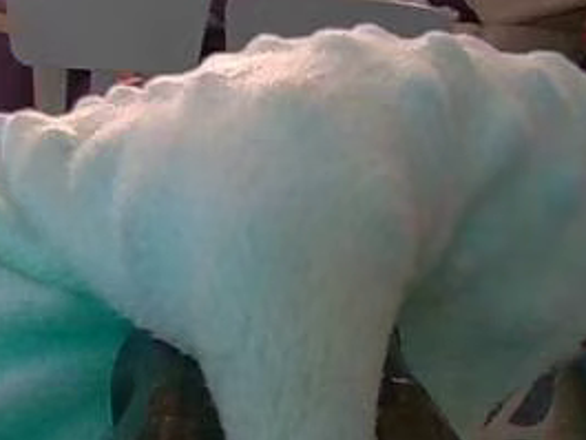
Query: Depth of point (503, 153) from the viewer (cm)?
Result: Its depth is about 12.0 centimetres.
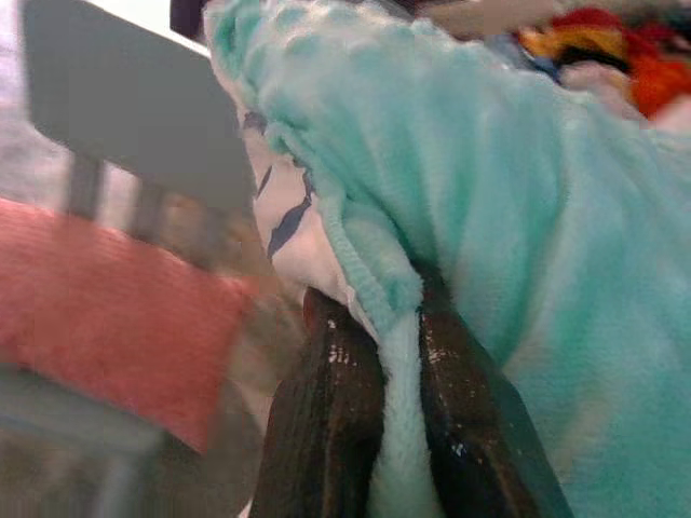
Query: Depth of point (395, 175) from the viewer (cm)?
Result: Its depth is about 9.4 centimetres.
